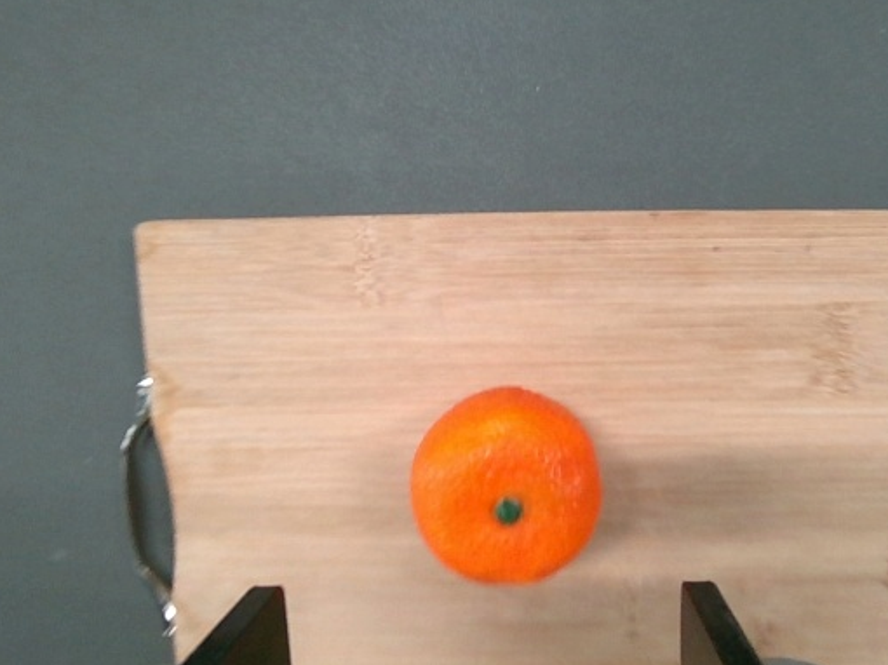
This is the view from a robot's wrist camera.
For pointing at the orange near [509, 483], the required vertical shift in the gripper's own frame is up.
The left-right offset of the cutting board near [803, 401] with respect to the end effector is 0.118 meters to the right.
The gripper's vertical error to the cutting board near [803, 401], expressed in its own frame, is 0.042 meters up.
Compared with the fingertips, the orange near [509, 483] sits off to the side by 0.004 meters to the right.
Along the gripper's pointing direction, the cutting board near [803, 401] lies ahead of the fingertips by 0.106 meters.
